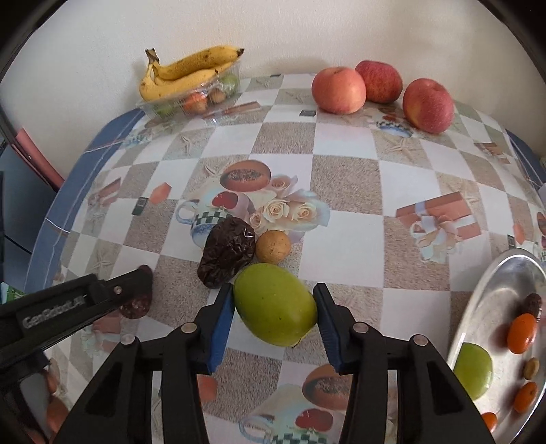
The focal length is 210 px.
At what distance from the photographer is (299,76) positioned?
305 millimetres

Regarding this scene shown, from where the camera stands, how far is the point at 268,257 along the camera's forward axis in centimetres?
14.4

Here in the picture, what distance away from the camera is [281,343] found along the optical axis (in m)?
0.101

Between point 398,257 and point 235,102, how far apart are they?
321 millimetres

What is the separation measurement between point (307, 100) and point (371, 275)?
26.4 centimetres

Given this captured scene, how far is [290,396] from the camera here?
0.375 feet

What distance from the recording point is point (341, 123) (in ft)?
0.722

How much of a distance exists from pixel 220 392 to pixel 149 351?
93mm

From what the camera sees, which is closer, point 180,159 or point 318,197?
point 318,197

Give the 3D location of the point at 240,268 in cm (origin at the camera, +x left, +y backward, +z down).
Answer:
(2.3, -14.8, 2.4)

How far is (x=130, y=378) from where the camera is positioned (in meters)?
0.045

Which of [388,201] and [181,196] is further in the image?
[181,196]

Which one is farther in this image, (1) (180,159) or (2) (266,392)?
(1) (180,159)

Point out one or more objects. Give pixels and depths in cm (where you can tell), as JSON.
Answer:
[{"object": "small round tan fruit", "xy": [273, 247], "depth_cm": 14.5}, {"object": "green mango", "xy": [274, 307], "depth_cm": 9.5}, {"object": "steel tray", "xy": [485, 293]}]

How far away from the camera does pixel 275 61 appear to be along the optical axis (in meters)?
0.303

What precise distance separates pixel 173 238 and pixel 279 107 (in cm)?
22.7

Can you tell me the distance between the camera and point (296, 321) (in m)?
0.094

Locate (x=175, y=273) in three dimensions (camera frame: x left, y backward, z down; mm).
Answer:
(87, -172, 35)
